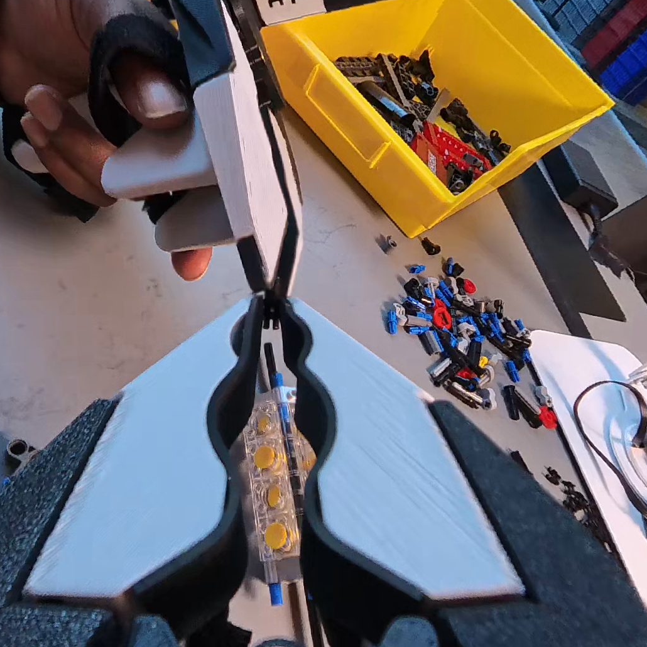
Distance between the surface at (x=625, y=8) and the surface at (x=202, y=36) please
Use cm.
557 centimetres.
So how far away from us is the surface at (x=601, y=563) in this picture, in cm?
7 centimetres.
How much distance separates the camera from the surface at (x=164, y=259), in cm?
27 centimetres.
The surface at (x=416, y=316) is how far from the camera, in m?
0.35 metres.
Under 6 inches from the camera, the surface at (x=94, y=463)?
Yes.
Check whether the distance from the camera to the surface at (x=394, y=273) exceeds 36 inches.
No.
